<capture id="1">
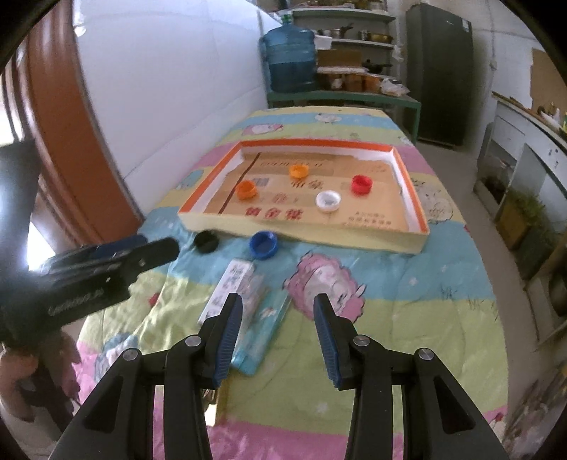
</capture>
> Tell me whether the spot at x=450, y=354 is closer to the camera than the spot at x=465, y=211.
yes
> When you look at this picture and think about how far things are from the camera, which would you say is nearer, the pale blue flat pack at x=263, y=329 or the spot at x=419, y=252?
That would be the pale blue flat pack at x=263, y=329.
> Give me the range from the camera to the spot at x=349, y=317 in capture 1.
It's about 7.1 inches away.
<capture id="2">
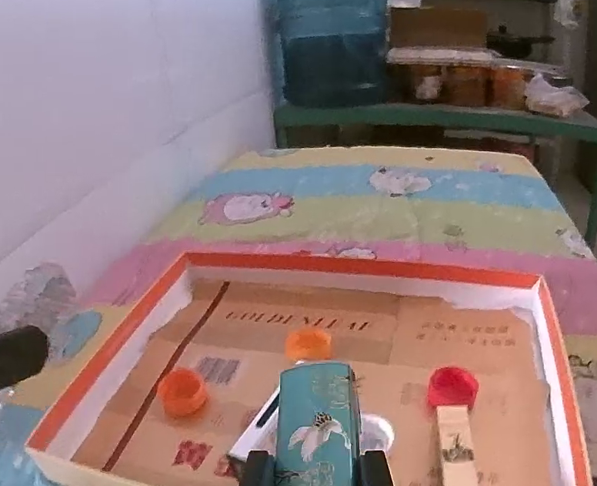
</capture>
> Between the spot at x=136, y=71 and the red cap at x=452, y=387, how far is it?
Close to 20.2 inches.
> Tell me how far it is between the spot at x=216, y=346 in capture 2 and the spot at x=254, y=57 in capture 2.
31.3 inches or so.
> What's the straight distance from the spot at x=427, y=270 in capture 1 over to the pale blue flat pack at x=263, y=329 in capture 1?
approx 7.1 inches
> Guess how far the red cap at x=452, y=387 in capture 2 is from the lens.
I'd say 10.5 inches.
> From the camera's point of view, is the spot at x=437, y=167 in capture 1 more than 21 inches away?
yes
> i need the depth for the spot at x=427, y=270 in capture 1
Looks like 7.9 inches.
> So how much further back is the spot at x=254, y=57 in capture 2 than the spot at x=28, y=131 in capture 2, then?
About 23.1 inches.
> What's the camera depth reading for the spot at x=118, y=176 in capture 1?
Close to 10.5 inches.
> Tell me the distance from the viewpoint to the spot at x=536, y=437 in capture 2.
The spot at x=536, y=437 in capture 2 sits about 9.2 inches away.
